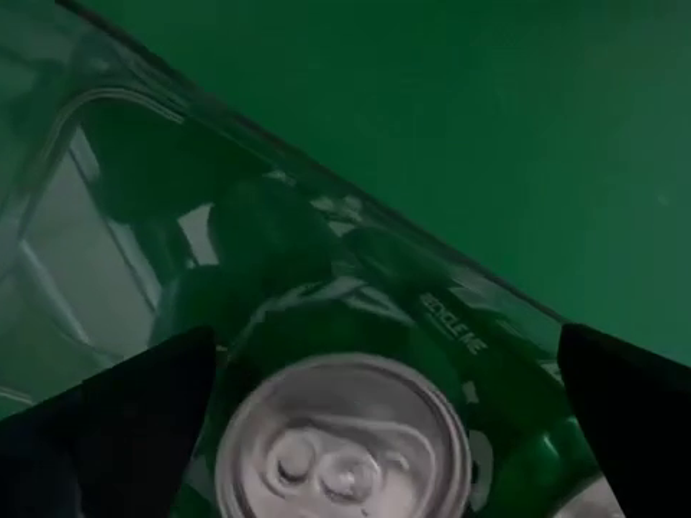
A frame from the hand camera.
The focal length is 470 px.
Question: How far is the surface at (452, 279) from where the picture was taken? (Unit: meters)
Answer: roughly 0.246 metres

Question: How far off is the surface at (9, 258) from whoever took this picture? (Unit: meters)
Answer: roughly 0.188 metres

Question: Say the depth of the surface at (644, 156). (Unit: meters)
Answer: roughly 0.254 metres

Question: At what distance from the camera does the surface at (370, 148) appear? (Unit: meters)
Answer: roughly 0.215 metres

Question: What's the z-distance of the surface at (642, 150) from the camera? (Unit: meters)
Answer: roughly 0.252 metres

